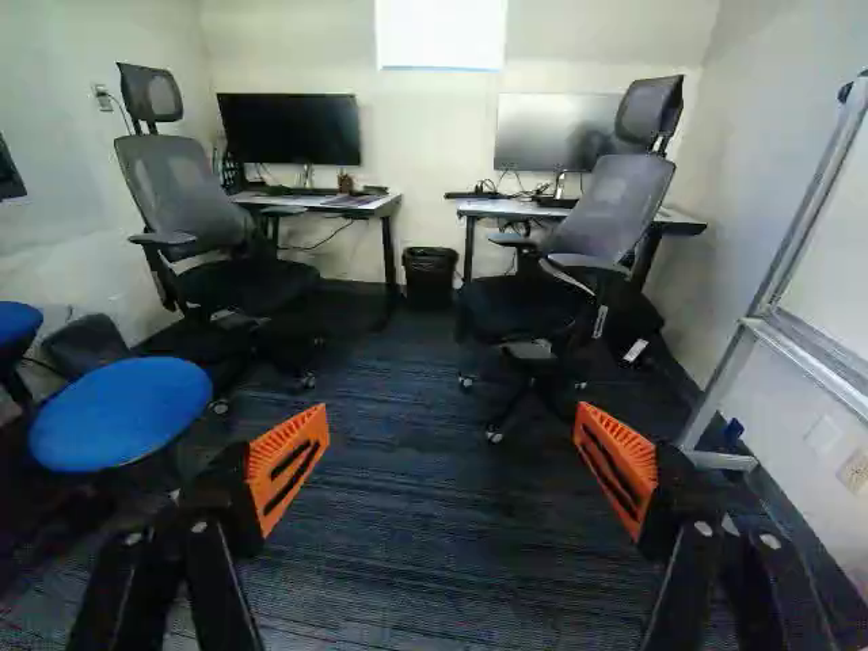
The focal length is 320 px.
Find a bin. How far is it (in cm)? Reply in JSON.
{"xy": [429, 275], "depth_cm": 216.7}
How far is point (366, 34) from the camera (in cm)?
175.1
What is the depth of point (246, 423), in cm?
135.0
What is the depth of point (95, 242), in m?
1.46
